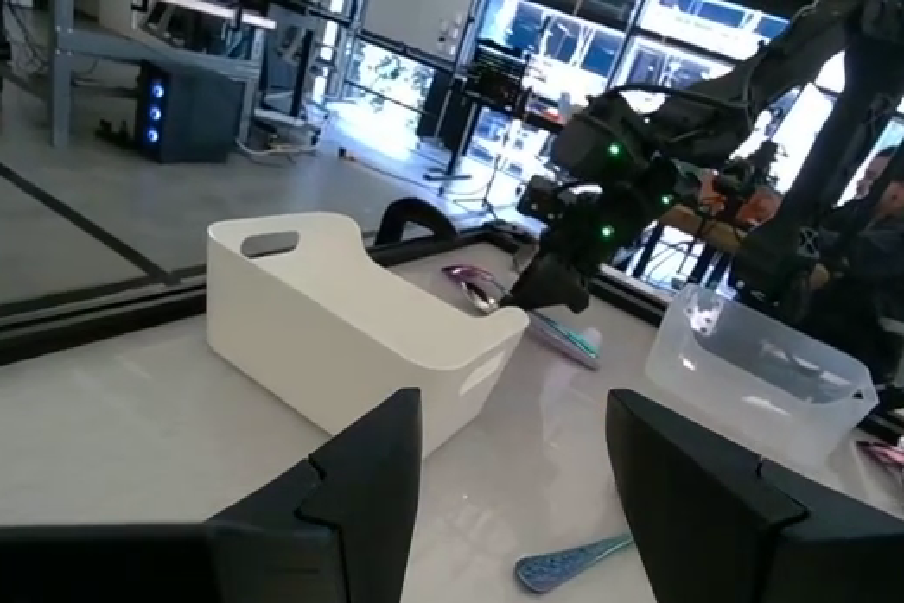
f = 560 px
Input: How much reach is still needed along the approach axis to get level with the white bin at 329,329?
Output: 0.200 m
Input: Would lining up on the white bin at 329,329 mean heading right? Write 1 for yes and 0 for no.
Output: 0
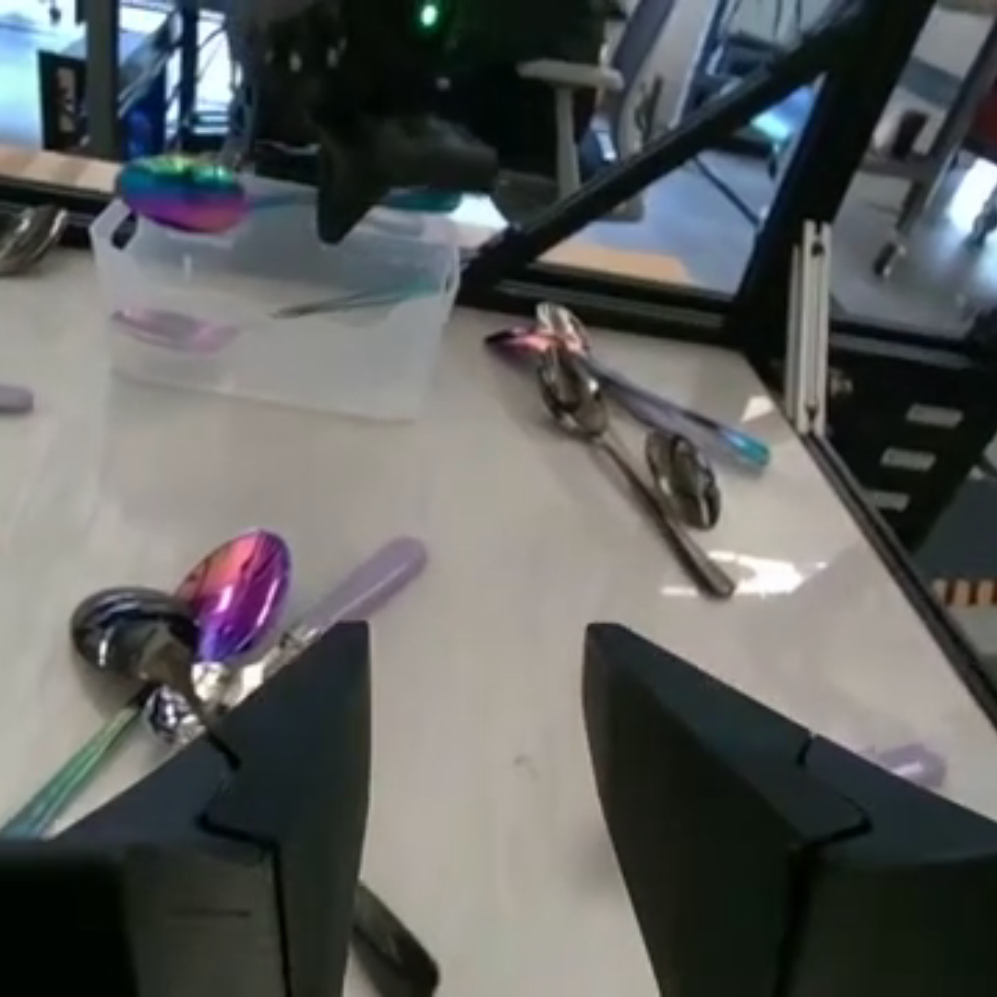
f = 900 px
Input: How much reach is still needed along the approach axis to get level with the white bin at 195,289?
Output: 0.393 m
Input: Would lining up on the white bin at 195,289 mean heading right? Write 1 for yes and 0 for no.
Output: 0
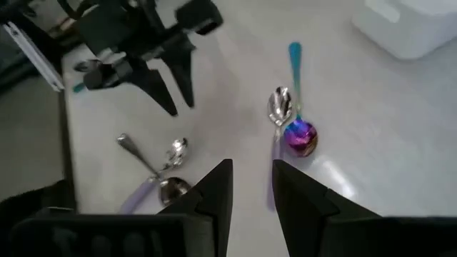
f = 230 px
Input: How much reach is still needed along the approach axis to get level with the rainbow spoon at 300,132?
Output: 0.166 m
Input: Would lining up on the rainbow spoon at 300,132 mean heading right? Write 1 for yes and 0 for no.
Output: 1
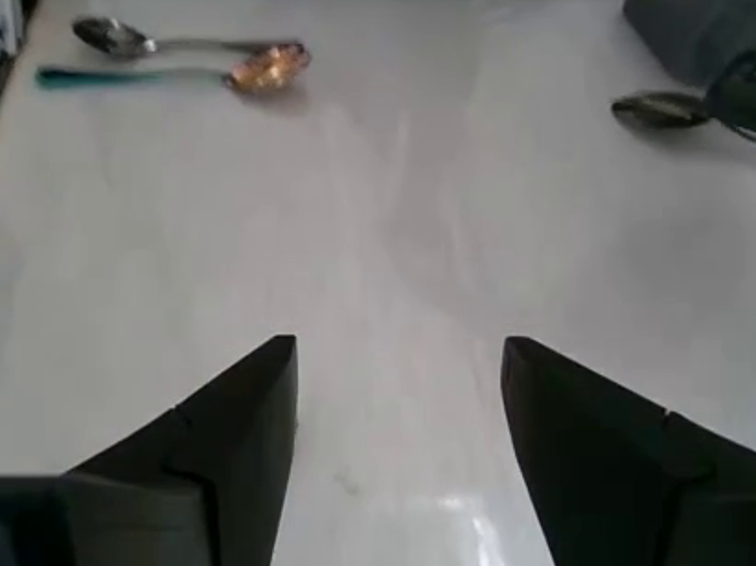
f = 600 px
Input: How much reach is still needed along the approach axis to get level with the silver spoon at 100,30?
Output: 0.376 m
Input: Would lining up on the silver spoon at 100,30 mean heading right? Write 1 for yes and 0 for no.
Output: 0
